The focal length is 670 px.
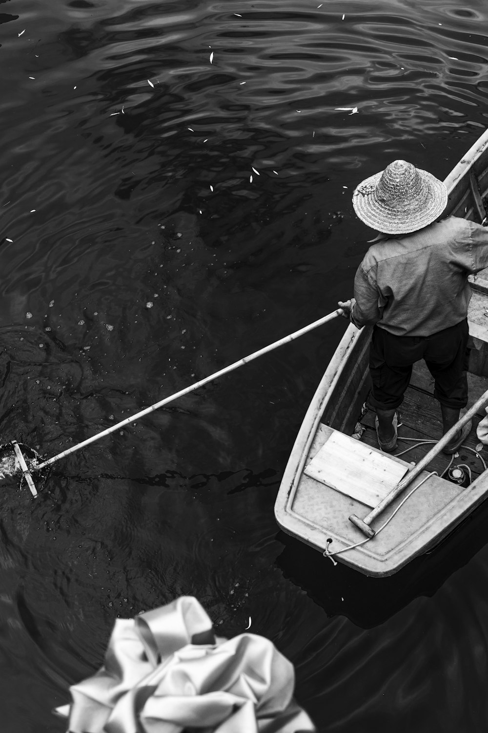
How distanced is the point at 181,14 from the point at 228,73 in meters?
1.54

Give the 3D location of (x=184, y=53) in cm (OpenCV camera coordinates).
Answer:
(-81, -426, 918)

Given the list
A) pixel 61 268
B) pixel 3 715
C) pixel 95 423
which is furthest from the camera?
pixel 61 268

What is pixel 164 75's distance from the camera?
896cm

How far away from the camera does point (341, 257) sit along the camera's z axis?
7.22 meters

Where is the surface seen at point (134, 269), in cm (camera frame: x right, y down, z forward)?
(-117, -104, 716)

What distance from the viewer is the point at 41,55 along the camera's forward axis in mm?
9281

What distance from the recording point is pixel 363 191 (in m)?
4.57

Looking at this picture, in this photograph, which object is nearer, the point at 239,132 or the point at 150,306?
the point at 150,306

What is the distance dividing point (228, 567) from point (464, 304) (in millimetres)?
2605

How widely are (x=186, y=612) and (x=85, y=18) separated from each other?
9881 mm

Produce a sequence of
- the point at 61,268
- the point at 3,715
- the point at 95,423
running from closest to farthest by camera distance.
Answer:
the point at 3,715
the point at 95,423
the point at 61,268

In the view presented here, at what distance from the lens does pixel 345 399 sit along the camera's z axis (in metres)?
5.56

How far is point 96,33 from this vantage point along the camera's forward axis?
31.3ft

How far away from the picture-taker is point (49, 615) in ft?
16.3

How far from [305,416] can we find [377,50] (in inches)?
239

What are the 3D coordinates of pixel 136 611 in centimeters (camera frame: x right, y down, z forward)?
(-79, 180, 494)

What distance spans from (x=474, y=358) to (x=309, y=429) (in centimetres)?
177

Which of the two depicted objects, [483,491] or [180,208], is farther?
[180,208]

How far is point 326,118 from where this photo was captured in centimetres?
843

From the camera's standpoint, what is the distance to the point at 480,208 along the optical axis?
22.6 ft

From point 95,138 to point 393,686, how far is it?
6.94 m

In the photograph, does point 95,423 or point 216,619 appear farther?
point 95,423
